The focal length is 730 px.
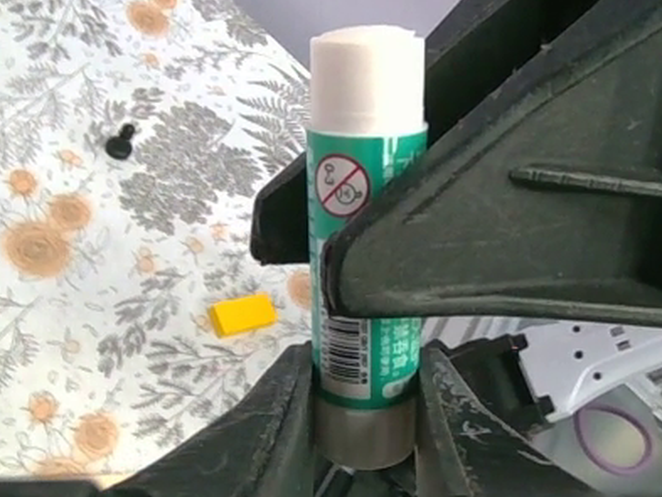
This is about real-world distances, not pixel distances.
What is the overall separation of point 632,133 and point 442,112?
0.115 feet

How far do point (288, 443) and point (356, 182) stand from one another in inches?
1.60

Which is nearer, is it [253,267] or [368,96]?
[368,96]

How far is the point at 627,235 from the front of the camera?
13.2 cm

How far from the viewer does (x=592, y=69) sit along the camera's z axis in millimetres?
111

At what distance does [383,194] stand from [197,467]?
4.7 centimetres

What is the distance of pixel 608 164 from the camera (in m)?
0.124

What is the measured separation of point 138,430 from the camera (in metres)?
0.497

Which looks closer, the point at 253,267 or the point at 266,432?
the point at 266,432

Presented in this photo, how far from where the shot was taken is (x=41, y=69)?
0.608 m

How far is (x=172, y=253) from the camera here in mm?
583

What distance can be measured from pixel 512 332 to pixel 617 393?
30.3 cm

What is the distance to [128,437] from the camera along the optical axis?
0.491 m

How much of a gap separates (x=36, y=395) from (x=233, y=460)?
43.3cm

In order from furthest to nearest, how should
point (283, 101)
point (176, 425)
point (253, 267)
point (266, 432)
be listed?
point (283, 101)
point (253, 267)
point (176, 425)
point (266, 432)

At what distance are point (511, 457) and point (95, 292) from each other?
48.6 centimetres

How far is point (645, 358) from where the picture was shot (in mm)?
467

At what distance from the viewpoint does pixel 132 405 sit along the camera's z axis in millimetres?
503

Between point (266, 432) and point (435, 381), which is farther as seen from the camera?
point (435, 381)

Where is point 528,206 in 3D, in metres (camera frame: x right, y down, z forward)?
(0.033, -0.007, 0.118)

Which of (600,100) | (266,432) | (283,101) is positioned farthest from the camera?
(283,101)

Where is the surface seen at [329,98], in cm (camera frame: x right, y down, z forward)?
(0.0, -2.2, 11.0)

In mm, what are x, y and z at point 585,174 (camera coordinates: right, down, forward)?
(43, -12, 119)
